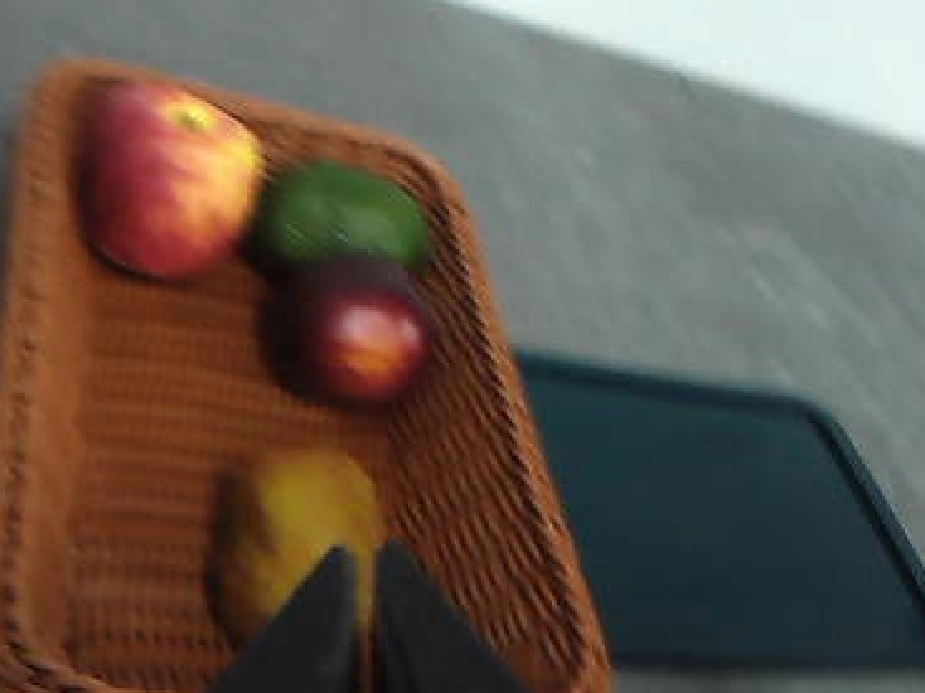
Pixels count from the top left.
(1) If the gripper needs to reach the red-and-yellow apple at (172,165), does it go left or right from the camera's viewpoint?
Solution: left
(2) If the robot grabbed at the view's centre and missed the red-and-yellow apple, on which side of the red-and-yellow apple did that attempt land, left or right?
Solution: right
